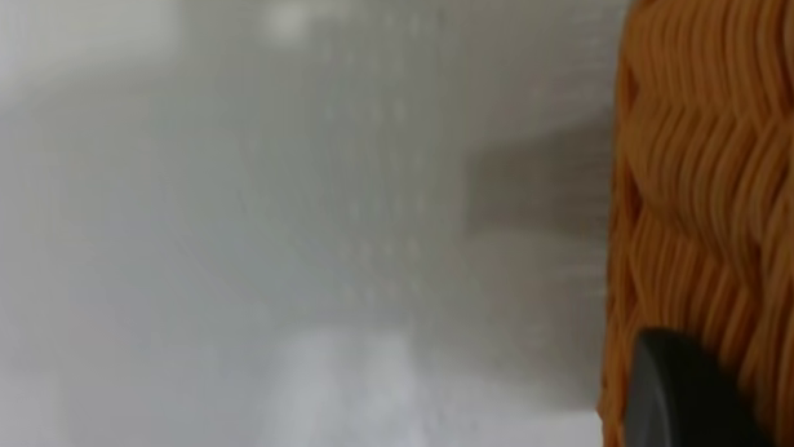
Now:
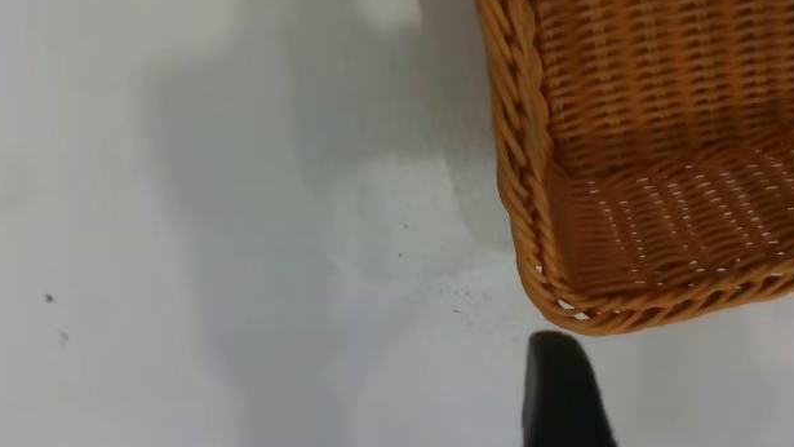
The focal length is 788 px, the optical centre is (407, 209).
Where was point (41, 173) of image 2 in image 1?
out of view
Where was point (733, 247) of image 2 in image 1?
out of view
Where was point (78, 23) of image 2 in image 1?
out of view
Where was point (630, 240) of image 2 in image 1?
out of view
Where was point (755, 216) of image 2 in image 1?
out of view
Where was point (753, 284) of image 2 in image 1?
out of view
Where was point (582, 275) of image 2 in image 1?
out of view
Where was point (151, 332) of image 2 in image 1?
out of view
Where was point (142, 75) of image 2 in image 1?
out of view
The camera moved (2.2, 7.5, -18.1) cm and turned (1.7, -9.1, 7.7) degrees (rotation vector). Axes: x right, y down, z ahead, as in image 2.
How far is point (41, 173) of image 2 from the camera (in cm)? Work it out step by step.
In image 1: out of view, so can't triangulate
Depth by eye ≈ 36.1 cm
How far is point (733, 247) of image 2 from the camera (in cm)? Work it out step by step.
In image 1: out of view, so can't triangulate
Depth by eye ≈ 33.5 cm
